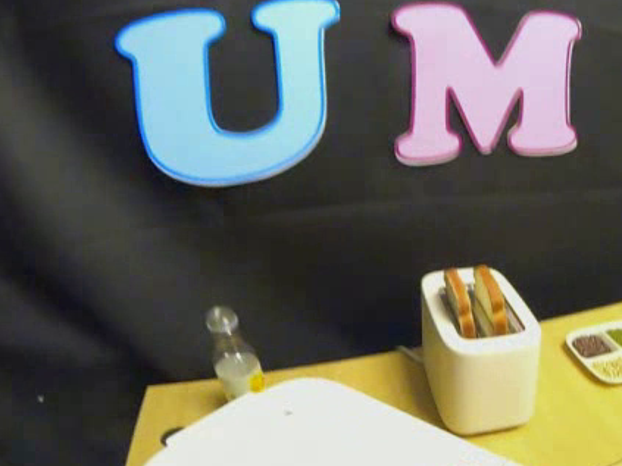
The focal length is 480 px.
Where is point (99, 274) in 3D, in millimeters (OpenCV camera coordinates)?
(-347, 66, 708)

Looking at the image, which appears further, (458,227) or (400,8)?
(458,227)

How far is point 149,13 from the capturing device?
2.004 feet

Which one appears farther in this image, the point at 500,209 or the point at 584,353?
the point at 500,209

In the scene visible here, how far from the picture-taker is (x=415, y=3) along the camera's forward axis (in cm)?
64.8

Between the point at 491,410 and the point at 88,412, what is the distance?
744 mm

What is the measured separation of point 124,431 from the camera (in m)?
0.818

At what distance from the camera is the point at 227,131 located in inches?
26.70

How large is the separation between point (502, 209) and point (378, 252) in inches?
9.14

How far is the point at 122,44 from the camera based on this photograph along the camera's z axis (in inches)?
24.35

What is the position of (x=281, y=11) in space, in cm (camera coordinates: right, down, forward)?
(-6.5, -37.3, 63.7)

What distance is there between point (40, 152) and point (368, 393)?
0.665 metres

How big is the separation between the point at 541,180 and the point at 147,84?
672 mm

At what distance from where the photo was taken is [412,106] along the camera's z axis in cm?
70.3

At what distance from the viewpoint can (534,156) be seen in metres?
0.733

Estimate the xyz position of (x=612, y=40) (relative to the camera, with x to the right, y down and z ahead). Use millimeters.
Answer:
(506, -415, 653)

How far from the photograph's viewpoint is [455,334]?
0.526 m

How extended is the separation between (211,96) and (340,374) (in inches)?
20.97

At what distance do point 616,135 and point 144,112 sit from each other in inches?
31.67

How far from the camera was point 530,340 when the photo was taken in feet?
1.602

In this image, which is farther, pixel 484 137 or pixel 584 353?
pixel 484 137
